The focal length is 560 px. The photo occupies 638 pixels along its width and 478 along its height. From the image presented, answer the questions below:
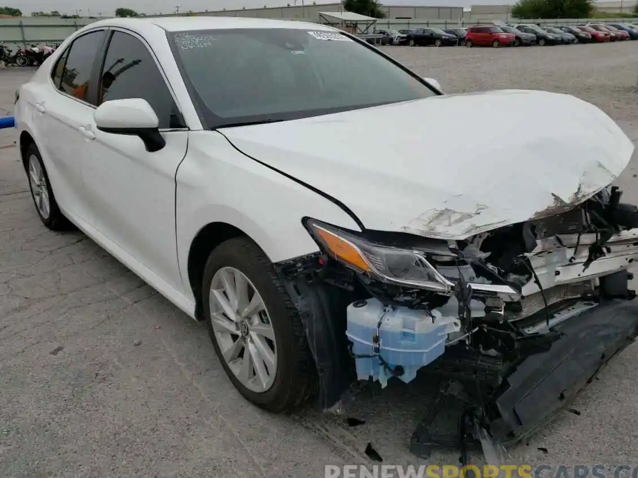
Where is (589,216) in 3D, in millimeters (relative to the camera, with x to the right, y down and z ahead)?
(1248, -102, 2545)

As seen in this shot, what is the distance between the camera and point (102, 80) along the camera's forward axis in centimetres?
366

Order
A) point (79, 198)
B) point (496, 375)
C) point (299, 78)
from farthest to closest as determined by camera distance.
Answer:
point (79, 198), point (299, 78), point (496, 375)

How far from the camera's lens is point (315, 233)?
81.2 inches

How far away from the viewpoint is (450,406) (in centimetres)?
226

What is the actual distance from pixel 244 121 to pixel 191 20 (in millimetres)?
1199

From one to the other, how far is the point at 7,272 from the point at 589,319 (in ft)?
12.8

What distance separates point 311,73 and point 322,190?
54.9 inches

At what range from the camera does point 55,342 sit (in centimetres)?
325

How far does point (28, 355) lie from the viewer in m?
3.13

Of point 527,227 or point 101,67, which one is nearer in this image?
point 527,227

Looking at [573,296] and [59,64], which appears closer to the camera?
[573,296]

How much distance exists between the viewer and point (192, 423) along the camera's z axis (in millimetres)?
2530

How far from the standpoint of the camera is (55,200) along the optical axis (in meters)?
4.62

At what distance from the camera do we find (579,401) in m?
2.54

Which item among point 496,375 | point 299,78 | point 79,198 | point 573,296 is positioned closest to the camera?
point 496,375

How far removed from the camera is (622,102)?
39.4ft

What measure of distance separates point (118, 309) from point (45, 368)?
0.69 metres

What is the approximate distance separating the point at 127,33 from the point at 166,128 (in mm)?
1021

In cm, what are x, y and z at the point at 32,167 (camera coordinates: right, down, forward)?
(-253, -63, 501)

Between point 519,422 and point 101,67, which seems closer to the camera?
point 519,422

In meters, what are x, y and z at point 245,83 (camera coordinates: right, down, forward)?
(-0.39, -0.83, 2.99)

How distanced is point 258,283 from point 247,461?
723mm
